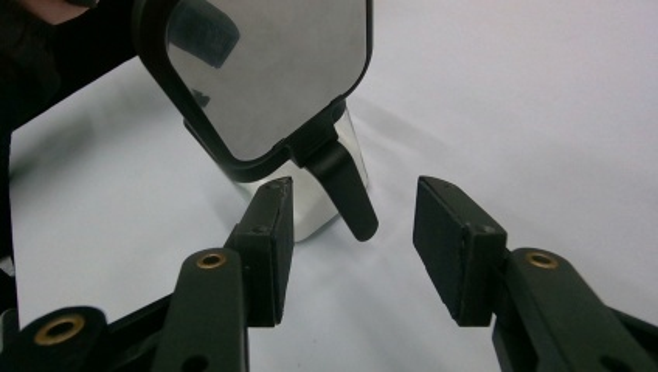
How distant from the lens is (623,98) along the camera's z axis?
0.208 metres

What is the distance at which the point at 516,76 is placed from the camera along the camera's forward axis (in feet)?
0.805

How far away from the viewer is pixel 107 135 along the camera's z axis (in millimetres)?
362

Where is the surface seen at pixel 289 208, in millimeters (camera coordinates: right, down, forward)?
(-12, 7, 102)

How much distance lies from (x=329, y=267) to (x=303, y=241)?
0.026 metres

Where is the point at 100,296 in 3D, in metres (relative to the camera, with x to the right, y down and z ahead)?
(-0.156, 0.076, 0.229)

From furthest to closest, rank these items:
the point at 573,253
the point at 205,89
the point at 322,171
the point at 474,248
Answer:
the point at 573,253
the point at 322,171
the point at 205,89
the point at 474,248

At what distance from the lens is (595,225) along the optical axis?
0.167 meters

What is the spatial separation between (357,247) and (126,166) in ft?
0.806

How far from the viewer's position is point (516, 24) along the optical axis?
0.285 metres

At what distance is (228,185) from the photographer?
26.2cm

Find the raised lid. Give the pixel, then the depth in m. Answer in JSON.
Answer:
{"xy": [266, 73], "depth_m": 0.105}

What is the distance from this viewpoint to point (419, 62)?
289 millimetres

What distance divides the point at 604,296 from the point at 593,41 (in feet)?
0.650

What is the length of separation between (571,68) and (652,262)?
146 millimetres

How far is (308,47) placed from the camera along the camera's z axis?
0.109 meters

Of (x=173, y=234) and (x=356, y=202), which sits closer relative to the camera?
(x=356, y=202)

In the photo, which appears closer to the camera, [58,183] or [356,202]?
[356,202]
